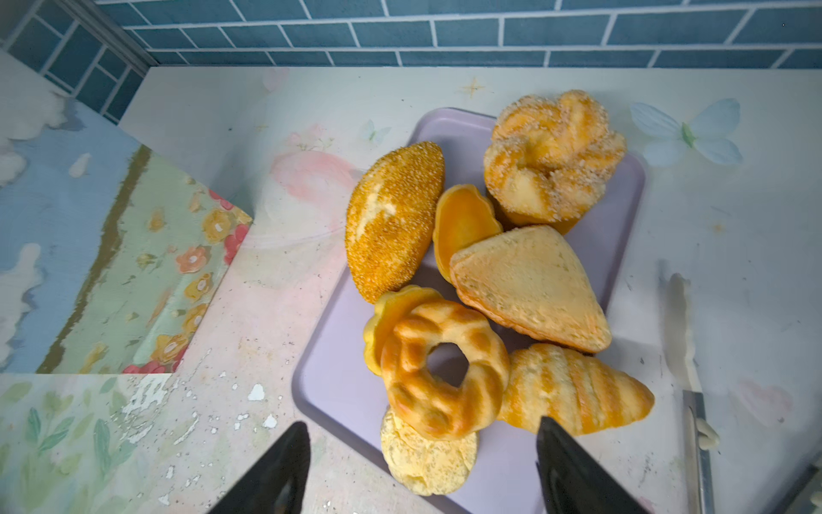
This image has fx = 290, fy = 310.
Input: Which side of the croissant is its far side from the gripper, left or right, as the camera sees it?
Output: right
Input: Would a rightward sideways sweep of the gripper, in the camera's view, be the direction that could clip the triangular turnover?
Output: yes
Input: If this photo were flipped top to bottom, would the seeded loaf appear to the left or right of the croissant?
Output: left
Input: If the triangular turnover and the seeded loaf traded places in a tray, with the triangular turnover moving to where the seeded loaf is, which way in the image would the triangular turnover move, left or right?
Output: left
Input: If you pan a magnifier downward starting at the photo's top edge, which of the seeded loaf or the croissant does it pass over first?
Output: the seeded loaf
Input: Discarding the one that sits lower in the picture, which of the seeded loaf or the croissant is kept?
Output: the seeded loaf
